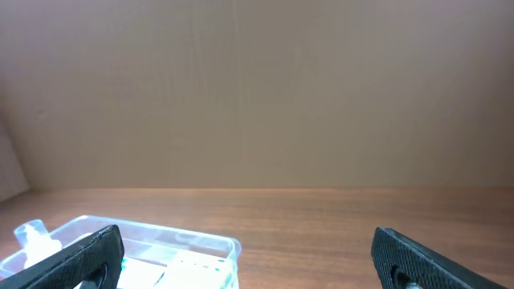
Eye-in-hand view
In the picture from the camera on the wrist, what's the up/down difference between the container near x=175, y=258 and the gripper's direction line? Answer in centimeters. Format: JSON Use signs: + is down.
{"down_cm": 21.3}

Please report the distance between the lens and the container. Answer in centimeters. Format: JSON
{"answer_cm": 34.8}

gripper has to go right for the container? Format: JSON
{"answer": false}

